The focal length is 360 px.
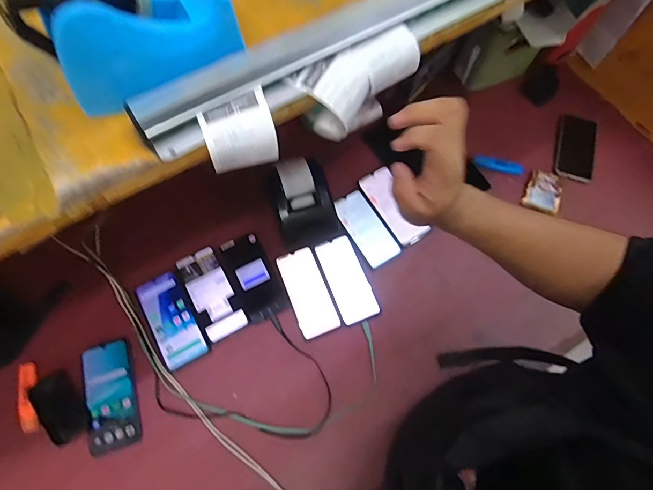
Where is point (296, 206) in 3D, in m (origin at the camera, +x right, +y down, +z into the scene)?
(-0.056, -0.070, 0.666)

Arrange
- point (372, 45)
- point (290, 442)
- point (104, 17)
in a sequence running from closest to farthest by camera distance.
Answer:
point (104, 17) < point (372, 45) < point (290, 442)

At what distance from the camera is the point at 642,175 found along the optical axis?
0.866 meters

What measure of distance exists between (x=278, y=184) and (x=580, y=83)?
2.498 ft

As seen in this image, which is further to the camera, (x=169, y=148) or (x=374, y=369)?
(x=374, y=369)

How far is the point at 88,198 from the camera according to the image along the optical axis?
0.270 meters

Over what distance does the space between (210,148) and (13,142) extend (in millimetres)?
149

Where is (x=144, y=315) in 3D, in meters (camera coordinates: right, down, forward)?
(-0.325, 0.126, 0.649)

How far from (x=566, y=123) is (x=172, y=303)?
0.906 metres

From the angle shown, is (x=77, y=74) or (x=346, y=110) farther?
(x=346, y=110)

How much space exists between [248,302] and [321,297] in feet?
0.439

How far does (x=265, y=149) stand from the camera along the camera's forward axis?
1.008 ft

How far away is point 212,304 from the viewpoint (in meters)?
0.658

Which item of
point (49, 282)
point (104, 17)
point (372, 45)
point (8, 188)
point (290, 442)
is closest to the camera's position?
point (104, 17)

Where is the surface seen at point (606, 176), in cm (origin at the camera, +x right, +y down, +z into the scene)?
(71.6, -17.5, 92.8)

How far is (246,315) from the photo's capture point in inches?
25.82

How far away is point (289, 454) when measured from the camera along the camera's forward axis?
1.919 feet

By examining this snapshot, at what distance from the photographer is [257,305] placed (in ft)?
2.174

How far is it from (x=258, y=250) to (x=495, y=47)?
65.5 centimetres

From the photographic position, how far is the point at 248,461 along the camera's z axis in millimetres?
576

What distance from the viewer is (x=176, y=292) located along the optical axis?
0.661 metres

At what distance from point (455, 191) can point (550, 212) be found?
52.5cm

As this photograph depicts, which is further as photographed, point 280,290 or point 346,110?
point 280,290
